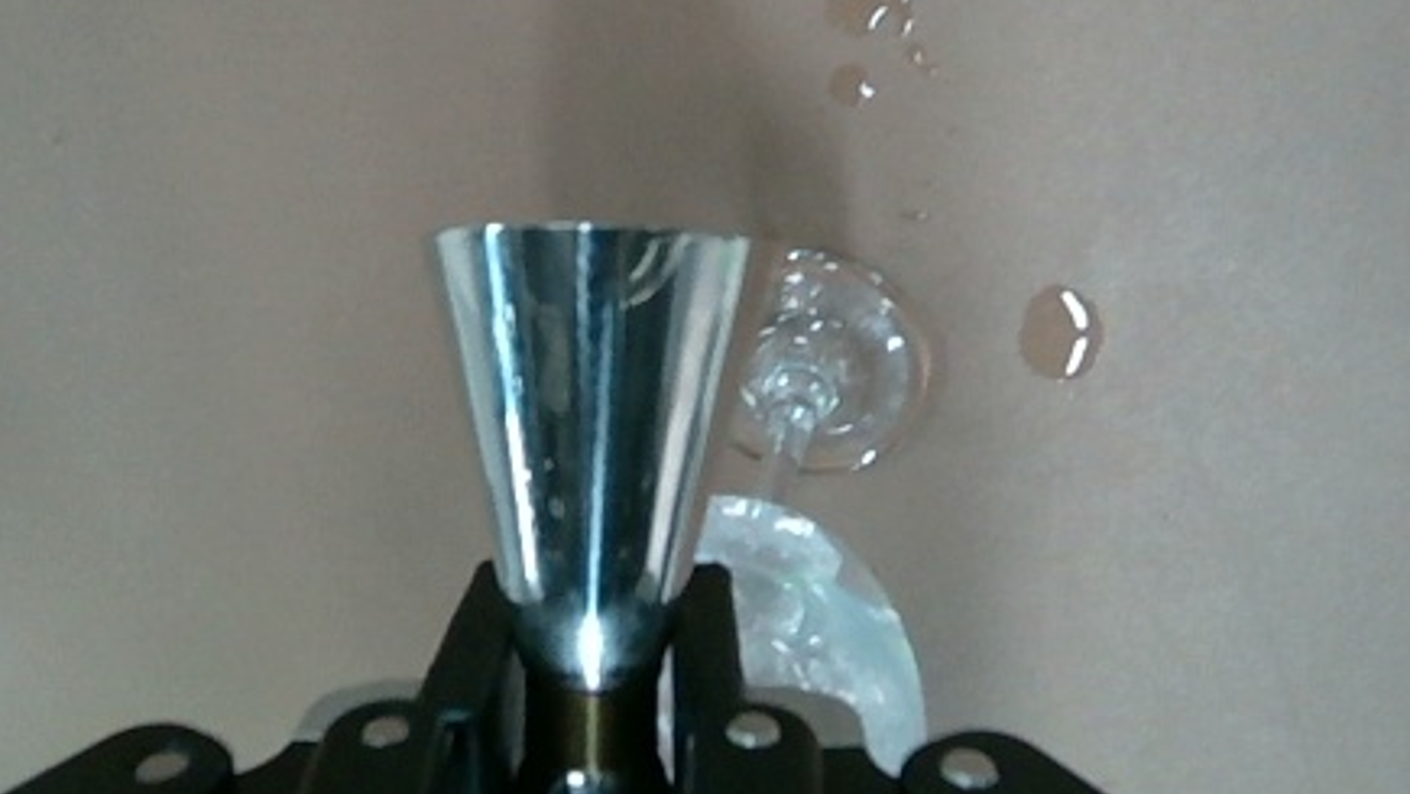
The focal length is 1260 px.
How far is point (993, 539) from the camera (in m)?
0.36
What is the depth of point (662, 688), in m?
0.14
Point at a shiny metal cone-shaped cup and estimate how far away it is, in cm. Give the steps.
Pixel: (591, 328)
Edges: (593, 225), (593, 688)
Size in pixels = 688 - 225 = 463 px
True size ≈ 5.0 cm
Depth = focal length × true size / size in pixels = 1260 × 5.0 / 463 = 13.6 cm
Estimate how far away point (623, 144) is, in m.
0.34
